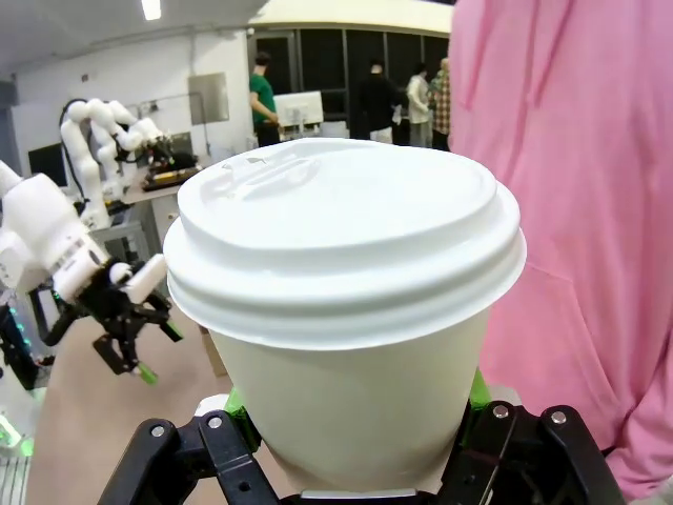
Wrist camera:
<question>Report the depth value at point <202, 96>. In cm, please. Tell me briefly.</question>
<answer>Relative to the camera, point <202, 96> sits at a depth of 553.7 cm.</answer>
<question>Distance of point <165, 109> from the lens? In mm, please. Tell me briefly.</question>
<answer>Point <165, 109> lies at roughly 5395 mm from the camera.</answer>
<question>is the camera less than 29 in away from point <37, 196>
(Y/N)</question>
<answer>Y</answer>
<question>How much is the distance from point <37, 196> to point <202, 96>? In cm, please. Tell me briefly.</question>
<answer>Going straight from point <37, 196> to point <202, 96> covers 601.6 cm.</answer>
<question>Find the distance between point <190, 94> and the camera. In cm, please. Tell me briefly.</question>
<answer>The z-distance from the camera to point <190, 94> is 545.6 cm.</answer>
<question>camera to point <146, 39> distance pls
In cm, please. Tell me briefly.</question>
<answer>The depth of point <146, 39> is 481.9 cm.</answer>
